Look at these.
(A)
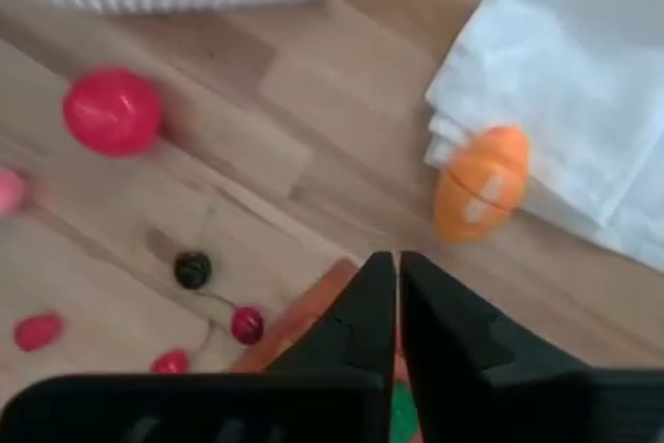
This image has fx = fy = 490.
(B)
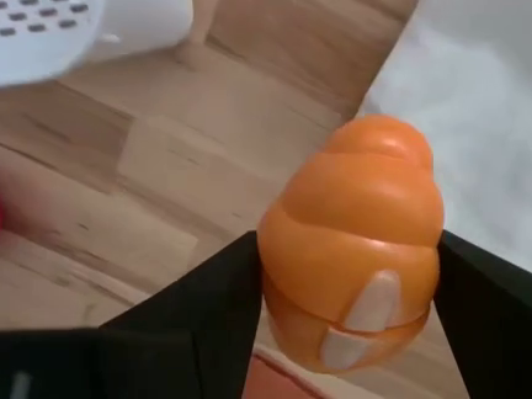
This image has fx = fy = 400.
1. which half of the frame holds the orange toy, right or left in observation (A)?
Right
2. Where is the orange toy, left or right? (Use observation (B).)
Right
